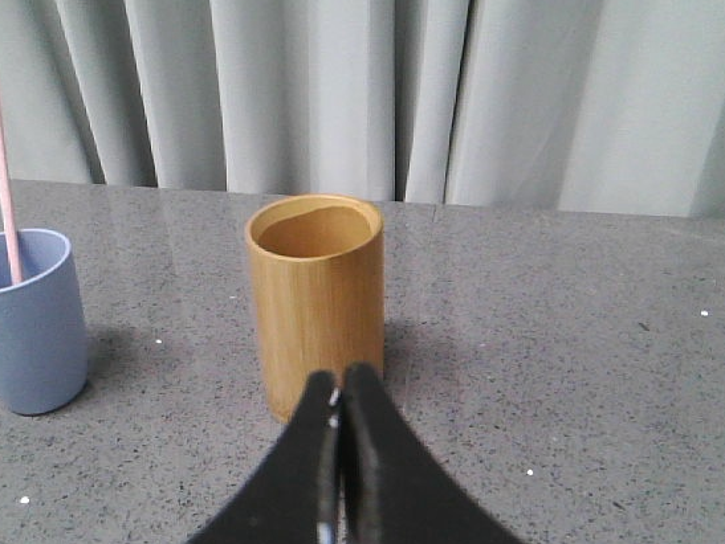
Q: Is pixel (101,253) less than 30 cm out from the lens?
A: No
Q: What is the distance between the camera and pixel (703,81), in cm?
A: Approximately 58.5 cm.
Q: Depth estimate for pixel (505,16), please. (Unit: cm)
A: Approximately 57.3 cm.
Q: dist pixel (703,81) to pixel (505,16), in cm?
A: Straight line: 18.4 cm.
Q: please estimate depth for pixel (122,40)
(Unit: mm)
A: Depth: 685 mm.
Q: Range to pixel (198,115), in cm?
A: Looks like 71.5 cm.
